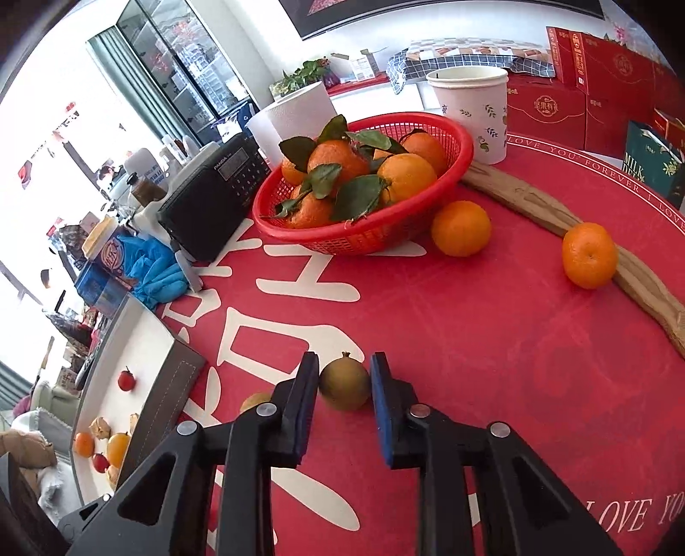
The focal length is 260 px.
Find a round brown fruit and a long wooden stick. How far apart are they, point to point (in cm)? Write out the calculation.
Round brown fruit: at (343, 379), depth ≈ 11.2 cm
Long wooden stick: at (529, 201), depth ≈ 14.0 cm
Offset in the image plane ≈ 16.1 cm
Depth offset = 14.0 − 11.2 = 2.8 cm
Total distance = √(offset in the image plane² + depth offset²) = √(16.1² + 2.8²) = 16.3 cm
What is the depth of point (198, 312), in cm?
22.7
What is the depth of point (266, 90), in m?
1.43
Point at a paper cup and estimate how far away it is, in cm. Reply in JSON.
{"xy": [472, 93], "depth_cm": 13.5}
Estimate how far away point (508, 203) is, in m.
0.15
